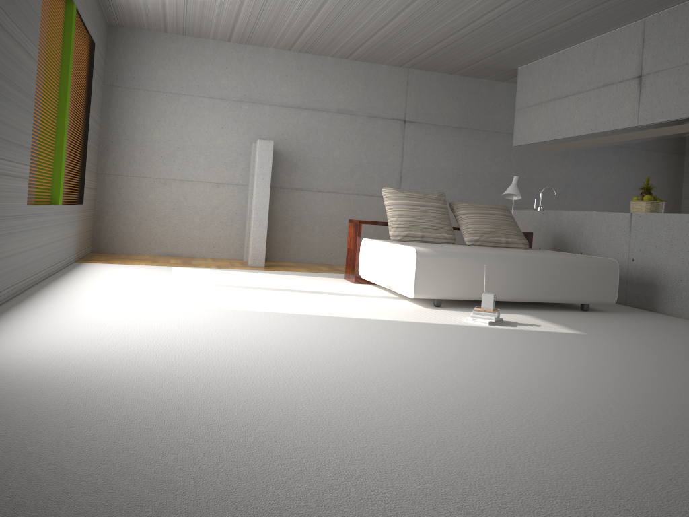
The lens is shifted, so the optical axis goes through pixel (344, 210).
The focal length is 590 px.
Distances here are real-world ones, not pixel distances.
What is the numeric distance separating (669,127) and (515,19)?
6.75 feet

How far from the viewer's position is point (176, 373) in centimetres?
267

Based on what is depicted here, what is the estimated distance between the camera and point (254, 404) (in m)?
2.33

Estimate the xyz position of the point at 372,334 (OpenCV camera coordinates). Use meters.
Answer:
(0.18, 0.81, 3.87)

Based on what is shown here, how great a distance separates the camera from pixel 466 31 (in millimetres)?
7404

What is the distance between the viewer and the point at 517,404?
2568mm

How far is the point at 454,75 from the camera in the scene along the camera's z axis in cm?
961

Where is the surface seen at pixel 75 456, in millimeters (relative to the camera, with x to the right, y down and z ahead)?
(-794, 722, 1752)

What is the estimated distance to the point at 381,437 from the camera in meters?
2.07

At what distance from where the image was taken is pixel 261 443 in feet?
6.37

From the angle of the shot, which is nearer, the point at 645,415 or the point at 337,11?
the point at 645,415

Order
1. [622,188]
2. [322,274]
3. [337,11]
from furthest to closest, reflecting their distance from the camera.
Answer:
[622,188] → [322,274] → [337,11]

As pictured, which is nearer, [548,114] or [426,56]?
[548,114]

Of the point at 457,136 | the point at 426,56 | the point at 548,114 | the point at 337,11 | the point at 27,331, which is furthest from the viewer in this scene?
the point at 457,136

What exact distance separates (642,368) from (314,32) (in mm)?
5904

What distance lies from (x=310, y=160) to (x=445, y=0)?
3.40 m

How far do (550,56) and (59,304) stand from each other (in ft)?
22.4

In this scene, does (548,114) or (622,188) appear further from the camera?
(622,188)

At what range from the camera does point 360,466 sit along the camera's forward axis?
1.82m

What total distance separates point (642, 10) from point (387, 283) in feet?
13.0

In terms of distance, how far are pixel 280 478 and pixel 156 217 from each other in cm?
716

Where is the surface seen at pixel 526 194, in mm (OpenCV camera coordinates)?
(3060, -280, 10000)

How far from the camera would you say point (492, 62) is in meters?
8.69
